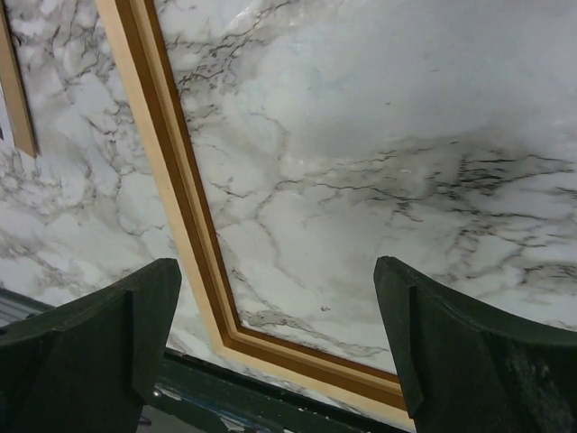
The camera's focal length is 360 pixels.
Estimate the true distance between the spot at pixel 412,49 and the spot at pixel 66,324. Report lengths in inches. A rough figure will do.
roughly 6 inches

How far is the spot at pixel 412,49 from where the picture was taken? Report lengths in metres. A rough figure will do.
roughly 0.14 metres

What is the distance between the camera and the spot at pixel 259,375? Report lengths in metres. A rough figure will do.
roughly 0.32 metres

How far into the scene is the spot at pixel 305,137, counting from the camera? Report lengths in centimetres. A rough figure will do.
roughly 18 centimetres

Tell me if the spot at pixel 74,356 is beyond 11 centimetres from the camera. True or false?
false

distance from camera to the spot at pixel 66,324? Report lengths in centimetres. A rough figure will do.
roughly 8 centimetres

